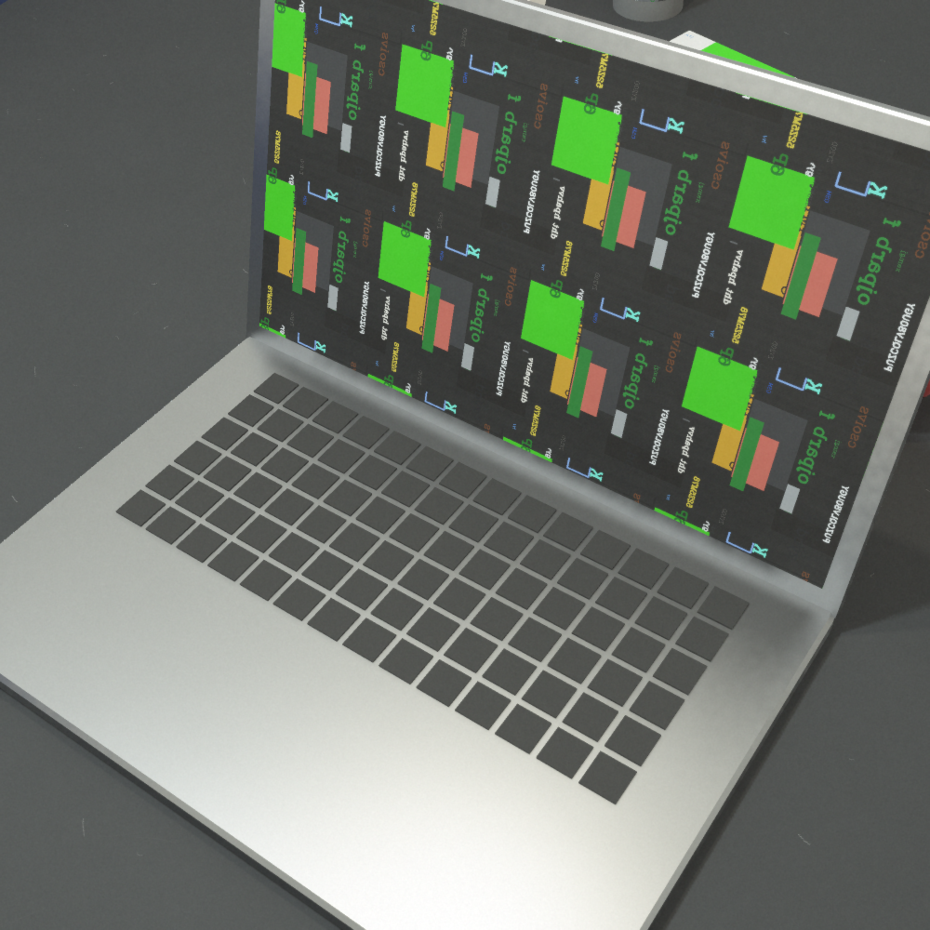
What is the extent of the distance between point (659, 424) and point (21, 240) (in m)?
0.419

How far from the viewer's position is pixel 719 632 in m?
0.514

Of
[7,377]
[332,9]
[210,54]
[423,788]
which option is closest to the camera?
[423,788]

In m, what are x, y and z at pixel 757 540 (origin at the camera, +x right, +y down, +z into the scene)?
(0.123, 0.032, 0.527)

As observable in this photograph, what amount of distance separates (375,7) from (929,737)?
1.232ft

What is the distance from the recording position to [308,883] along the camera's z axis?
447 mm

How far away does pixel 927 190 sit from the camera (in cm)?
43.2

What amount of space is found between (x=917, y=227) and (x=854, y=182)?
2.7cm

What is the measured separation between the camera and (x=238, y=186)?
770 millimetres

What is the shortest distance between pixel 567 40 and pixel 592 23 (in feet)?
0.041

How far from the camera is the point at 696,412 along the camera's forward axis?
20.44 inches

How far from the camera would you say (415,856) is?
453 millimetres

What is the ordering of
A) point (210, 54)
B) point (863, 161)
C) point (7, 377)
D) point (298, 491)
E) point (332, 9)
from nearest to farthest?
point (863, 161) < point (332, 9) < point (298, 491) < point (7, 377) < point (210, 54)

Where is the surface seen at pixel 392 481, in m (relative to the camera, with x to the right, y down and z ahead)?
(-0.033, 0.008, 0.579)

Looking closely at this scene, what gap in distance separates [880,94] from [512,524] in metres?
0.448

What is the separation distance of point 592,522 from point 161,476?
0.202m

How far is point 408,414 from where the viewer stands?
2.002 feet

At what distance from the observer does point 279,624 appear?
1.726 ft

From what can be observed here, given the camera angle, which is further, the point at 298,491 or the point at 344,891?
the point at 298,491

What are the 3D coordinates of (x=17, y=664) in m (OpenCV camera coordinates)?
(-0.185, 0.082, 0.517)

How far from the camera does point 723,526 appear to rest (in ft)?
1.751

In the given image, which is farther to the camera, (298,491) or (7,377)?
(7,377)
